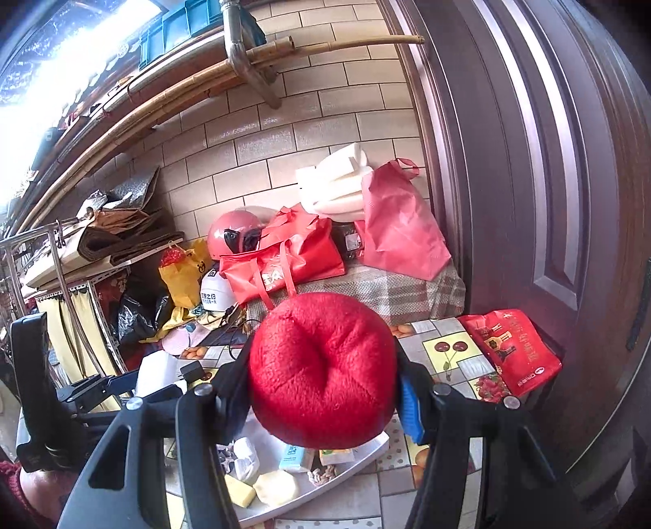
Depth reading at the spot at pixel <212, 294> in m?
0.928
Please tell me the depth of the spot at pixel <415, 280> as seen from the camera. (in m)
0.714
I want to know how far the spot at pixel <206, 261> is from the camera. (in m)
1.009
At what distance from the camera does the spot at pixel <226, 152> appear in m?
0.989
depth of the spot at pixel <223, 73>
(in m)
0.537
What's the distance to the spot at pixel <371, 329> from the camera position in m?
0.102
